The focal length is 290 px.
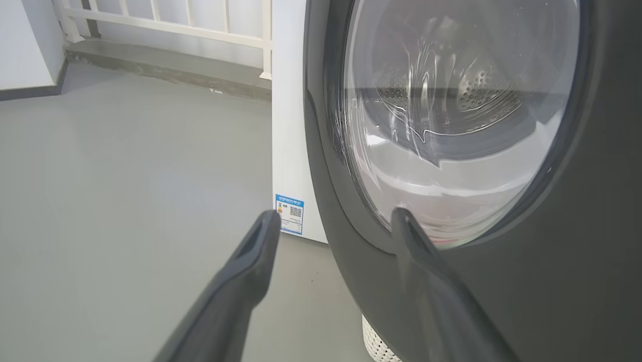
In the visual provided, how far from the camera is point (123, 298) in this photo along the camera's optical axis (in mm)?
476

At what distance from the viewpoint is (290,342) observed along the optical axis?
0.47 meters

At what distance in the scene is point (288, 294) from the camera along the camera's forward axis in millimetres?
535

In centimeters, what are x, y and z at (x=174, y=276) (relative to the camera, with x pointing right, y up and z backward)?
(-26.1, -16.8, -52.2)

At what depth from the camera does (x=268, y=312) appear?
19.78 inches

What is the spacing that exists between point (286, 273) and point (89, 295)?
0.32 meters

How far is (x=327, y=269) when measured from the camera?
1.938 feet

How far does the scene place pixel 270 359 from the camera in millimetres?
447

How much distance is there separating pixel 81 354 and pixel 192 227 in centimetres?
26.3

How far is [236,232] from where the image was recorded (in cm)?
61.0

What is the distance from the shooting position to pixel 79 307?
45.1cm

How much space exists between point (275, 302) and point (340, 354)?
139mm

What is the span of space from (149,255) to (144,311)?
112mm

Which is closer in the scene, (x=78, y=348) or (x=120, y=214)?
(x=78, y=348)

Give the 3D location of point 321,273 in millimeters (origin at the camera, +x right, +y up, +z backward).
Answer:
(1, -183, -581)

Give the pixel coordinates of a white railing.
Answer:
[167, 25]
